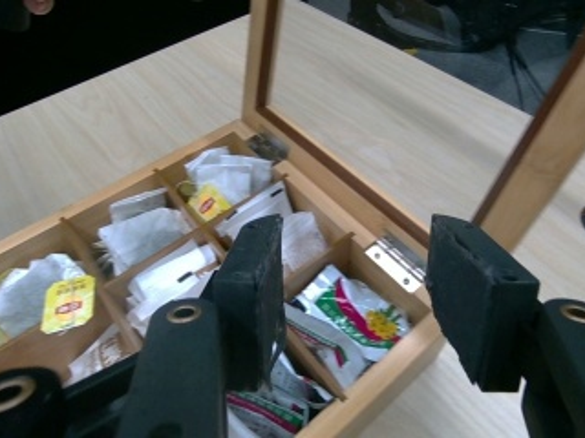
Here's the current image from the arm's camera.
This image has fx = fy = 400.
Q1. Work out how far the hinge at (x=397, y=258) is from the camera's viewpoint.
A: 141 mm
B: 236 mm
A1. B

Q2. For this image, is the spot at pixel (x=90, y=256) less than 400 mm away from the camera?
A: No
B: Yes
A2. B

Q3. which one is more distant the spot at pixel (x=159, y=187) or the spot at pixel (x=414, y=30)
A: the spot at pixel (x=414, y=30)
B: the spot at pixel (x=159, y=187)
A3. B

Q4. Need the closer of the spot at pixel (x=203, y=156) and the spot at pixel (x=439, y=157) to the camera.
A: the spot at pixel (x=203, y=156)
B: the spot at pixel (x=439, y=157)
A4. B

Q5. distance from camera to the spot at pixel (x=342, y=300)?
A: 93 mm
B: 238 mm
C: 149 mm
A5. B

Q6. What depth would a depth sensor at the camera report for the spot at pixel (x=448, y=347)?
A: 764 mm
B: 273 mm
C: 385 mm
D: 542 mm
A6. B

